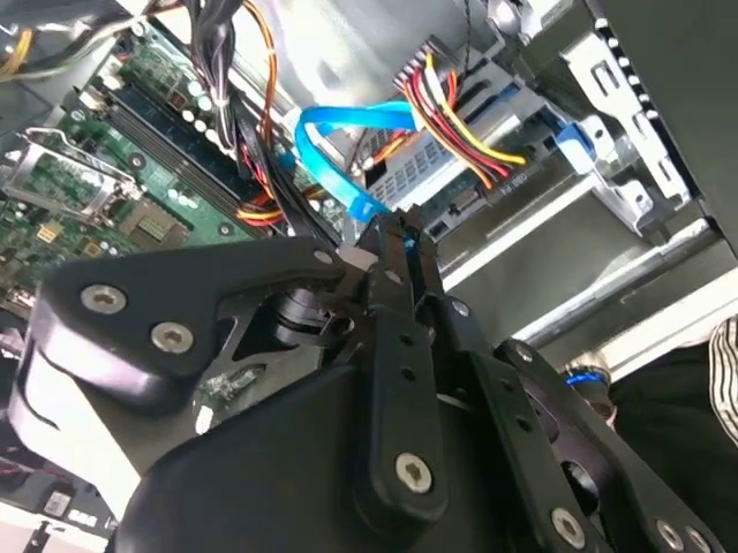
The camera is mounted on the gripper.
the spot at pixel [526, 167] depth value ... 170 millimetres
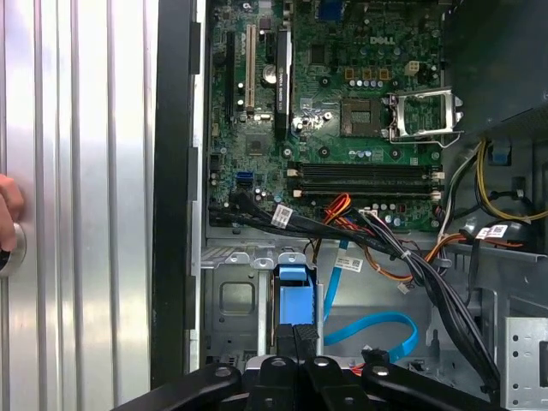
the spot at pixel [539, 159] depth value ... 365 millimetres
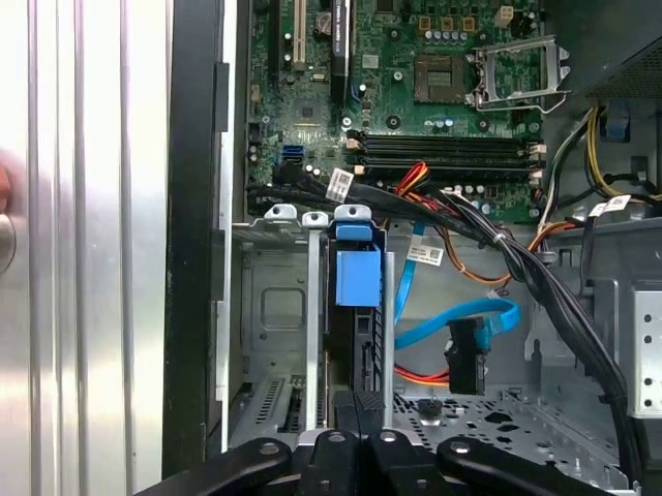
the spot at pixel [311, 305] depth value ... 198 millimetres
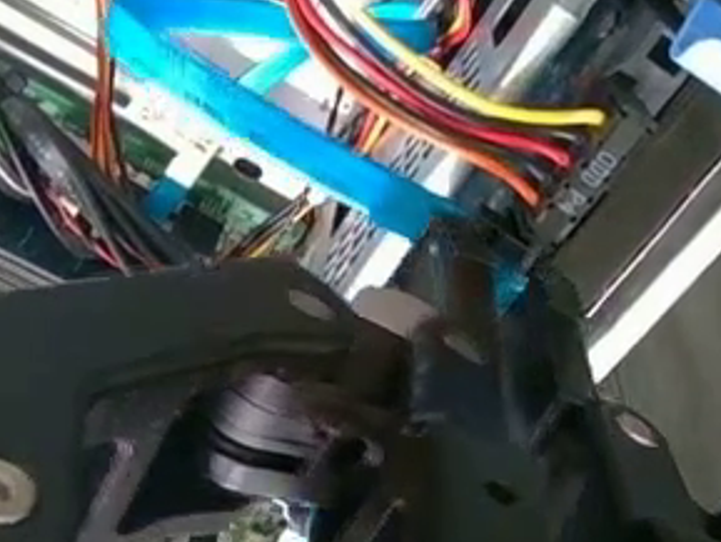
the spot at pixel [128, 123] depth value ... 262 millimetres
